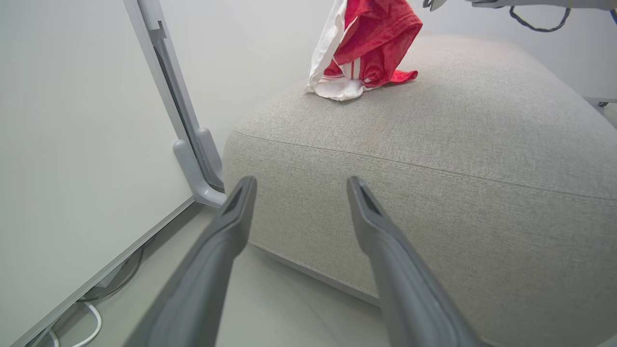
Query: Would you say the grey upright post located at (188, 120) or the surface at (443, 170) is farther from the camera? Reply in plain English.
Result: Given the grey upright post located at (188, 120) and the surface at (443, 170), the farther one from the lens is the grey upright post located at (188, 120).
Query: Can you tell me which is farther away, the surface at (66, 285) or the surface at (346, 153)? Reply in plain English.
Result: Of the surface at (66, 285) and the surface at (346, 153), the one farther from the camera is the surface at (66, 285).
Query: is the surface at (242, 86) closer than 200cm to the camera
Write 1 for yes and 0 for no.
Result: 1
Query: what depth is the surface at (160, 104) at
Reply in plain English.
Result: By my estimate, the surface at (160, 104) is 53.5cm from the camera.
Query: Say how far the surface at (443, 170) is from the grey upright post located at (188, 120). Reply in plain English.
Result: The grey upright post located at (188, 120) lies at a distance from the surface at (443, 170) of about 59.9cm.
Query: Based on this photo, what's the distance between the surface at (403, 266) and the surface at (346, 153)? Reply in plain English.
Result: Measured in 3D, the distance from the surface at (403, 266) to the surface at (346, 153) is 22.7cm.
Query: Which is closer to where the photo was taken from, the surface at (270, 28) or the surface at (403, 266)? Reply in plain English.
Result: From the camera's viewpoint, the closer of the surface at (270, 28) and the surface at (403, 266) is the surface at (403, 266).
